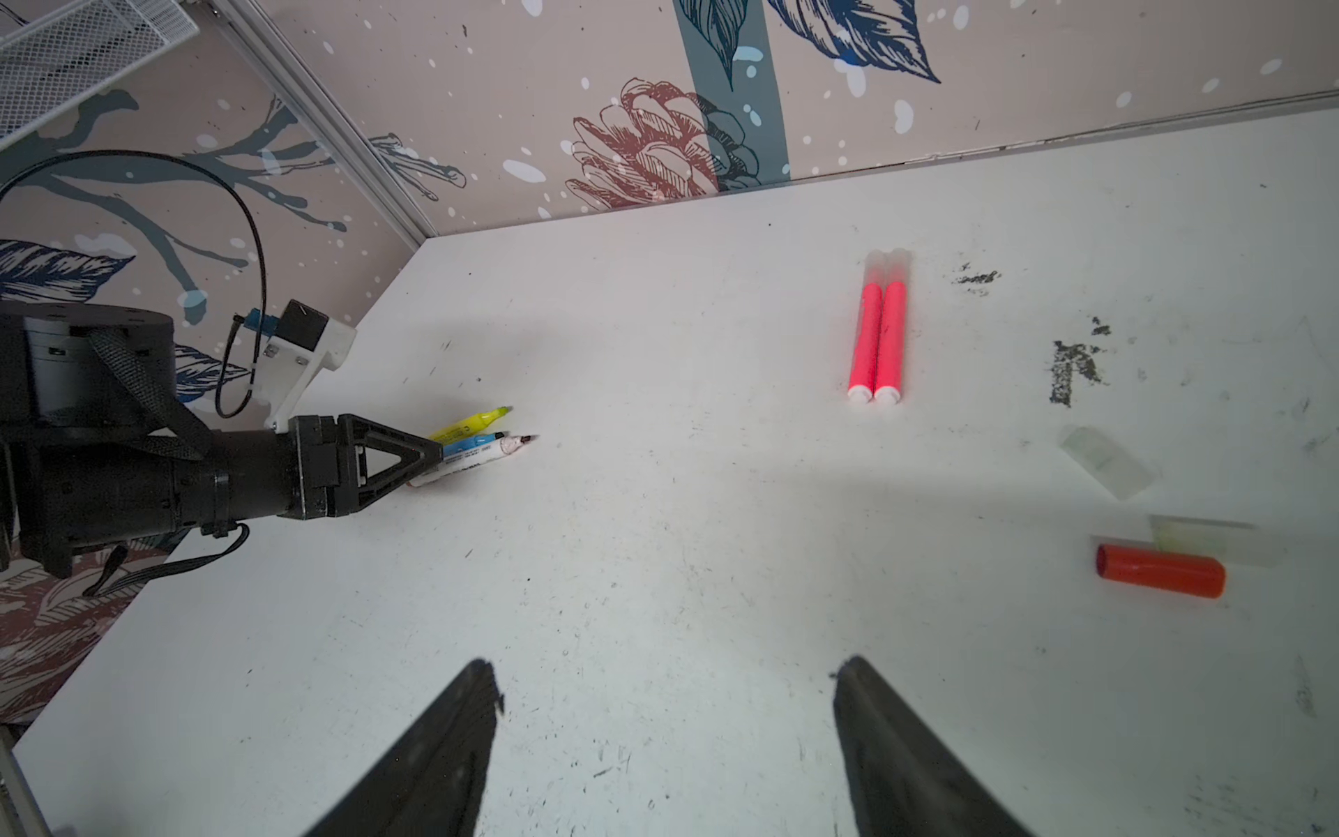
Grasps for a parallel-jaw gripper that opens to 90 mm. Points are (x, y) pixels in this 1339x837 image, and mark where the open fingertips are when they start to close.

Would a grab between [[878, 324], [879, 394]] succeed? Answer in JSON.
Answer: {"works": false, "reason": "too_narrow"}

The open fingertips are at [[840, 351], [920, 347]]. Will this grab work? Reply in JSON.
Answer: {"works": true}

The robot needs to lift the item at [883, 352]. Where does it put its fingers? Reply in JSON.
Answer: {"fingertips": [[842, 340], [921, 339]]}

